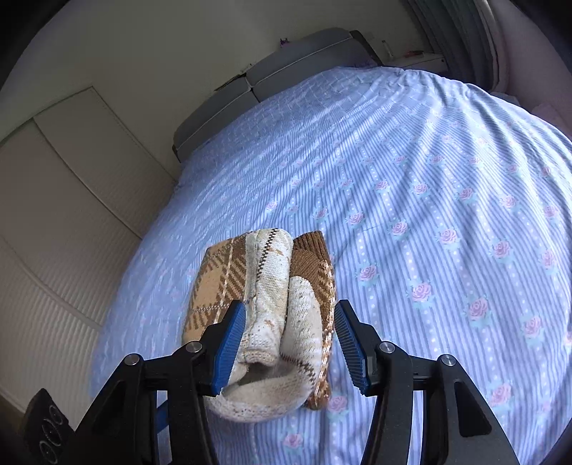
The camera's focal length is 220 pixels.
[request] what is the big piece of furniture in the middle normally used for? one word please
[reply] sleeping
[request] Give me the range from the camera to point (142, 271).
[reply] 72.6cm
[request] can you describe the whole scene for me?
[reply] a bedroom is seen through a wide-angle lens, with a bed covered in a blue and white striped sheet dotted with pink flowers. a brown and cream knitted garment is bundled on the bed between two black gripper fingers. there's a grey headboard at the far end, pale panelled doors on the left and a grey curtain at the top right.
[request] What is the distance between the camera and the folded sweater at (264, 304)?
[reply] 18.8cm
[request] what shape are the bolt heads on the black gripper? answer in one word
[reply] round
